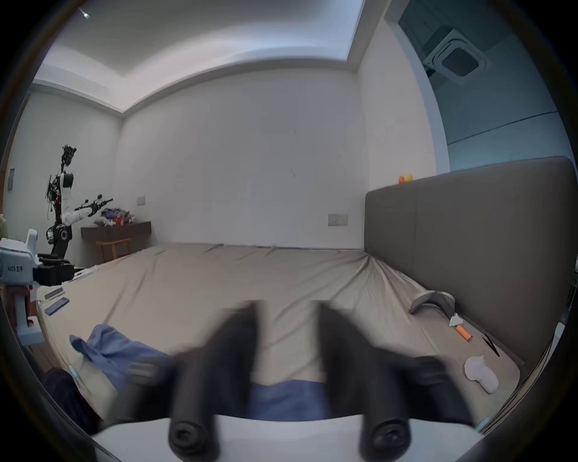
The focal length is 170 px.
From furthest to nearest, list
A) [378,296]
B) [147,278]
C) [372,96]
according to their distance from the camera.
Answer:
[372,96], [147,278], [378,296]

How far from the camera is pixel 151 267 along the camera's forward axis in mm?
834

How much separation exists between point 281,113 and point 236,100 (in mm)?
511

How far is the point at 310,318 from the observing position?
50.1 centimetres

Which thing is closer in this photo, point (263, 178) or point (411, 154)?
point (411, 154)

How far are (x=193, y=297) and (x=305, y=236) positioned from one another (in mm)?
1050

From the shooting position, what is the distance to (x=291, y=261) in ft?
3.661

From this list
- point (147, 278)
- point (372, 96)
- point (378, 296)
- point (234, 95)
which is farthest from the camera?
point (234, 95)

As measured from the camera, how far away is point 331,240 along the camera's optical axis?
1.459 meters

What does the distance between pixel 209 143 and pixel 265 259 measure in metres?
1.238

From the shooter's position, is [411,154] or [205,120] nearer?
[411,154]

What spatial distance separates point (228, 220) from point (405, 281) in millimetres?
1424

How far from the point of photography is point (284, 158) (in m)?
1.393

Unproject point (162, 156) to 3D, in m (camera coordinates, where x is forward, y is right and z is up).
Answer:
(1.437, -1.407, 0.828)

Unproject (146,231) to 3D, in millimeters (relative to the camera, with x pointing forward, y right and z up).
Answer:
(1479, -1604, 2)

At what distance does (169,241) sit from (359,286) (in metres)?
1.824

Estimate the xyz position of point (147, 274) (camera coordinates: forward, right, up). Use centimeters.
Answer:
(72.4, -80.0, -24.3)

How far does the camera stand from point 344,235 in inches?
56.96

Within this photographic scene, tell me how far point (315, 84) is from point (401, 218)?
58.96 inches

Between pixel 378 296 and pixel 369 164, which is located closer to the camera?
pixel 378 296

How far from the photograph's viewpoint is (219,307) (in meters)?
0.547

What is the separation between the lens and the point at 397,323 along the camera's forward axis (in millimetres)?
423

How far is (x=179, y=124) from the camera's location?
1.380m
